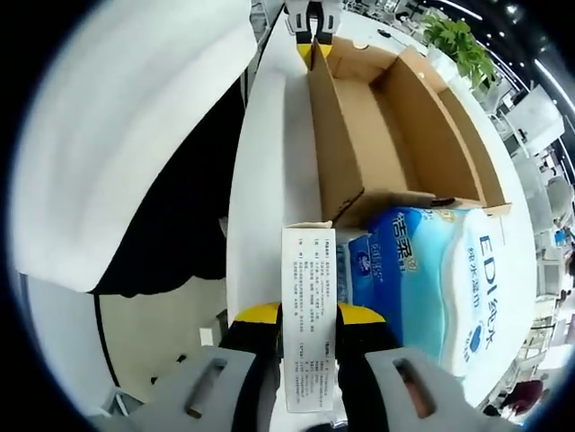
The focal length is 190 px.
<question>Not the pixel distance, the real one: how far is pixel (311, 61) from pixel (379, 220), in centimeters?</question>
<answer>26.3 cm.</answer>
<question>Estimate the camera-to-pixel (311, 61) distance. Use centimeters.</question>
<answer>21.3 cm.</answer>
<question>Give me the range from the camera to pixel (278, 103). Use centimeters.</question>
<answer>23.6 cm.</answer>
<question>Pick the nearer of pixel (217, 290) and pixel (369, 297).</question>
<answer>Pixel (369, 297).</answer>
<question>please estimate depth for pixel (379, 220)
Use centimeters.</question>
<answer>11.2 cm.</answer>
